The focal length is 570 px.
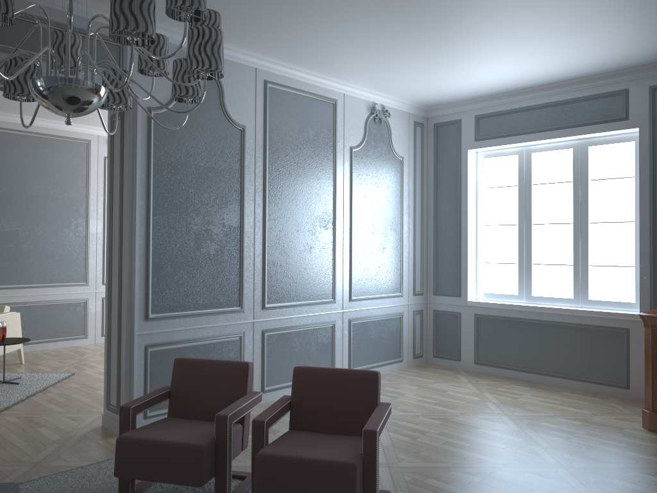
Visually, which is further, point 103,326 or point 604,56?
point 103,326

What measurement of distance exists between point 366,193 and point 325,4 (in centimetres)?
222

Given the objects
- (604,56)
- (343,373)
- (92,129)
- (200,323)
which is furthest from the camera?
(92,129)

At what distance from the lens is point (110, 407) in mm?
3837

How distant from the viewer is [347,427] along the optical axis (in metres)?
2.79

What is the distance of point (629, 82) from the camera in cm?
477

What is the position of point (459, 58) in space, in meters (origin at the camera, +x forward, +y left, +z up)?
(4.51, -1.04, 1.41)

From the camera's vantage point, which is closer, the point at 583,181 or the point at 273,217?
the point at 273,217

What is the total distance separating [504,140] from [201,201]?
308cm

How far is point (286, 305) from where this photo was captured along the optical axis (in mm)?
4691

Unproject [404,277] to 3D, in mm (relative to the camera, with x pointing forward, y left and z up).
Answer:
(5871, -785, -424)

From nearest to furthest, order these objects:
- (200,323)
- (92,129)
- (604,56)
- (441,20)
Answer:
(441,20), (200,323), (604,56), (92,129)

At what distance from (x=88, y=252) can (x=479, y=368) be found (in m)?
4.90

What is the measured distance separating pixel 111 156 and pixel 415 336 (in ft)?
11.6

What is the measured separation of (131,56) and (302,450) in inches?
68.6

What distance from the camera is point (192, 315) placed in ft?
13.3

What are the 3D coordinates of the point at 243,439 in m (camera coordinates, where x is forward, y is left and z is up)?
(2.95, 0.44, -1.05)

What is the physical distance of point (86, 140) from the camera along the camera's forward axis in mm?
7170

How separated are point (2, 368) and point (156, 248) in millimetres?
3073

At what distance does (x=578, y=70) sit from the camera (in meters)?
4.78

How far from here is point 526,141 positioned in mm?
5401

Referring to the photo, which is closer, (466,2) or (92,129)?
(466,2)

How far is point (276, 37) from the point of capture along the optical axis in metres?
4.08
